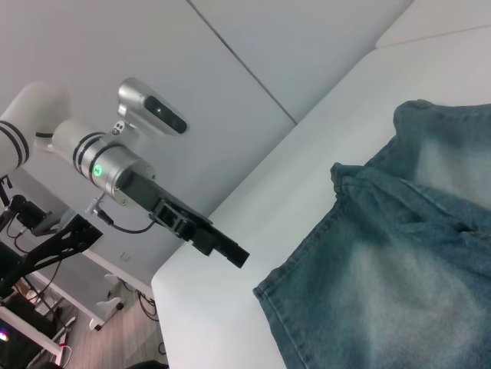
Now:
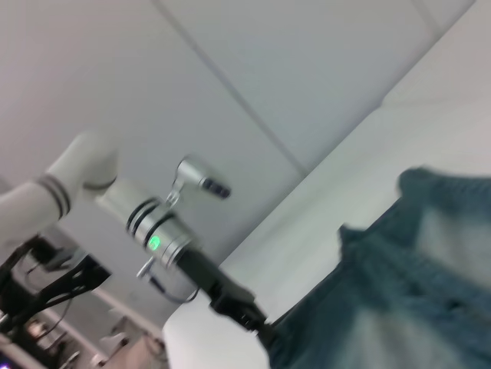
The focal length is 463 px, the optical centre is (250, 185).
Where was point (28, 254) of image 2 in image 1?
[15, 219]
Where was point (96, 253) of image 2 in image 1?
[80, 205]
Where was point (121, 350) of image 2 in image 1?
[117, 313]
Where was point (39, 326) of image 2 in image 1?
[35, 293]
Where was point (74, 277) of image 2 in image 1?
[62, 239]
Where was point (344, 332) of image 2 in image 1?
[340, 268]
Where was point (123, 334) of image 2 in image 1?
[119, 298]
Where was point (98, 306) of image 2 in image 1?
[93, 271]
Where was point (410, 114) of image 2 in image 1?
[406, 49]
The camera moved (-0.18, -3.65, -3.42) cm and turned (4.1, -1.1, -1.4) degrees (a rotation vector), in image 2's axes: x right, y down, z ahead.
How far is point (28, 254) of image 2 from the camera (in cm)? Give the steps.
In image 1: (15, 219)
Lens distortion: small
With the camera's turn undone = (15, 219) rotated by (-4.1, 1.1, 1.4) degrees = (23, 246)
Parallax in y = 246 − 254 = -8 px, too small to triangulate
Estimated depth ≈ 202.0 cm
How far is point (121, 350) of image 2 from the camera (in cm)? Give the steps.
In image 1: (117, 313)
Lens distortion: small
With the camera's turn undone = (117, 313) rotated by (-4.1, 1.1, 1.4) degrees = (120, 345)
Parallax in y = 345 − 350 = -5 px, too small to triangulate
Estimated depth ≈ 331.1 cm
